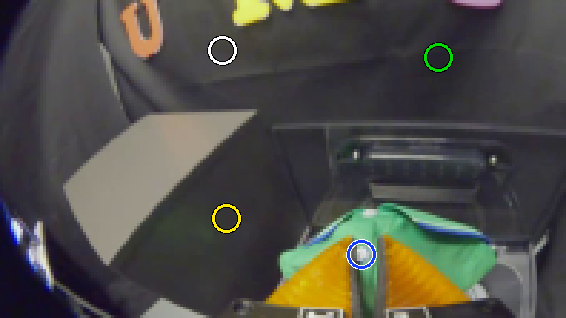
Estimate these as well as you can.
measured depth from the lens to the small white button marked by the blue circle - 125 mm
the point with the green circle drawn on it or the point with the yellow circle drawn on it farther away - the point with the green circle drawn on it
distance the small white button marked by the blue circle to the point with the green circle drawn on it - 575 mm
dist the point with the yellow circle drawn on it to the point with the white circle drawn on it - 584 mm
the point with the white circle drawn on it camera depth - 695 mm
